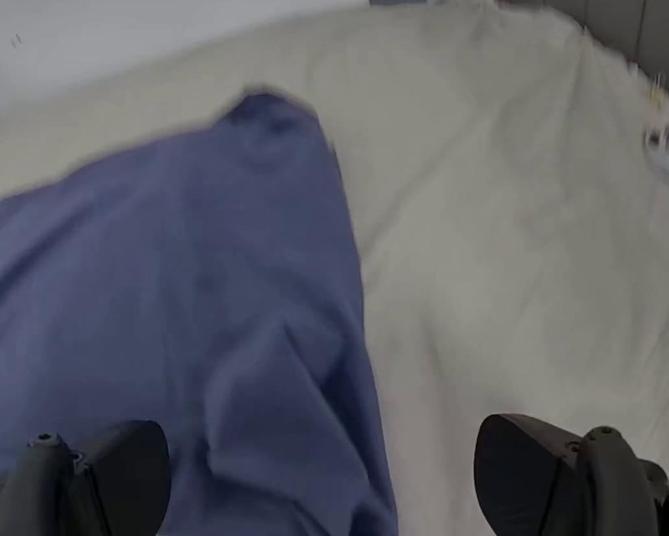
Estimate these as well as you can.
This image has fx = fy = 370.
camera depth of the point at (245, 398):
8.3in.
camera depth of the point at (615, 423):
6.9in.
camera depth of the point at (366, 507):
6.7in.
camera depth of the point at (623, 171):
11.6in.
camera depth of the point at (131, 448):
3.1in.
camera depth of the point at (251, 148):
14.5in.
